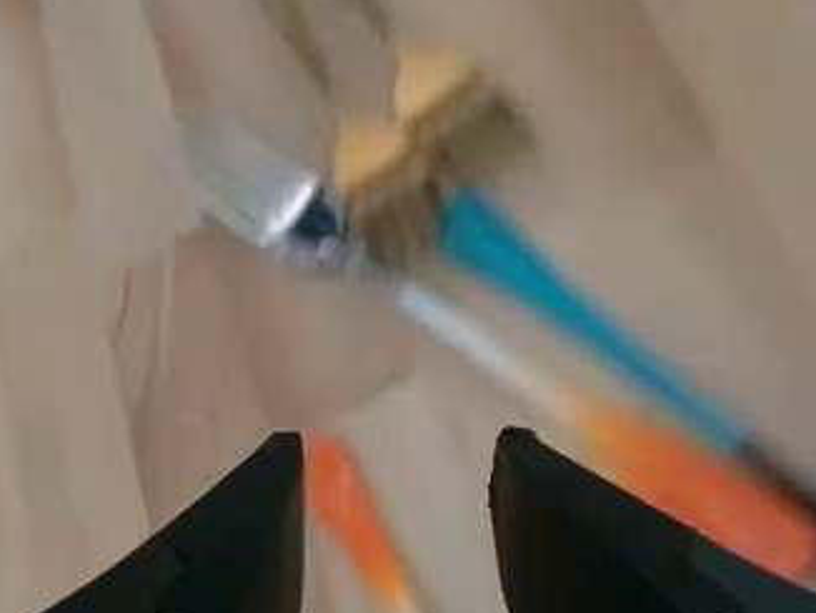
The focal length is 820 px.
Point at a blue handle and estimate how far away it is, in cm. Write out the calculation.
Location: (489, 246)
Endpoints: (447, 212), (726, 451)
Apparent span = sqrt((726 - 447)**2 + (451 - 212)**2) = 367 px
Physical span ~ 9.2 cm
Distance = focal length * physical span / apparent span = 820 * 9.2 / 367 = 20.6 cm
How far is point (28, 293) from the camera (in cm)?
28.7
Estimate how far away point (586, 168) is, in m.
0.210
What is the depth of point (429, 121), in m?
0.233
